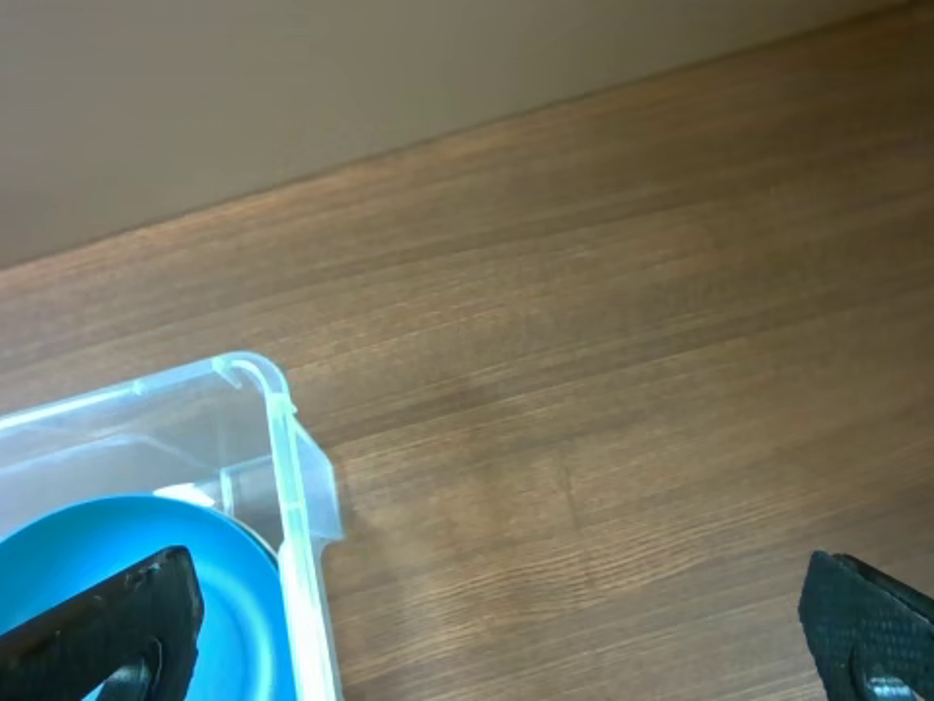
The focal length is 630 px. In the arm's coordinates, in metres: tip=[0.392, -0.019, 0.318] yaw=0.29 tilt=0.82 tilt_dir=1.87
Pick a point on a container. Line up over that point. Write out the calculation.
Container: pixel (185, 435)
Going straight down, the gripper lands at: (526, 605)
Error right in the picture ≈ -0.199 m
Error up in the picture ≈ 0.091 m
Picture right, in the arm's axes = (cos(yaw), sin(yaw)) = (cos(0.29), sin(0.29)) = (0.958, 0.286)
Picture up, in the arm's axes = (-sin(yaw), cos(yaw)) = (-0.286, 0.958)
Move = error right × picture right + error up × picture up = -0.199 × (0.958, 0.286) + 0.091 × (-0.286, 0.958) = (-0.217, 0.030) m
Goal = tip + move = (0.392, -0.019) + (-0.217, 0.030) = (0.175, 0.011) m
Length of the move = √((-0.217)² + 0.030²) = 0.219 m
Lined up to begin with (within 0.02 m)? 0.219 ≥ 0.02, so no
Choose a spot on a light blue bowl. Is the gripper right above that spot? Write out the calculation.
Light blue bowl: pixel (107, 532)
Going straight down, the gripper lands at: (526, 605)
Error right in the picture ≈ -0.246 m
Error up in the picture ≈ 0.037 m
Picture right, in the arm's axes = (cos(yaw), sin(yaw)) = (cos(0.29), sin(0.29)) = (0.958, 0.286)
Picture up, in the arm's axes = (-sin(yaw), cos(yaw)) = (-0.286, 0.958)
Move = error right × picture right + error up × picture up = -0.246 × (0.958, 0.286) + 0.037 × (-0.286, 0.958) = (-0.246, -0.035) m
Goal = tip + move = (0.392, -0.019) + (-0.246, -0.035) = (0.146, -0.054) m
Length of the move = √((-0.246)² + (-0.035)²) = 0.248 m
Lined up (within 0.02 m)? 0.248 ≥ 0.02, so no
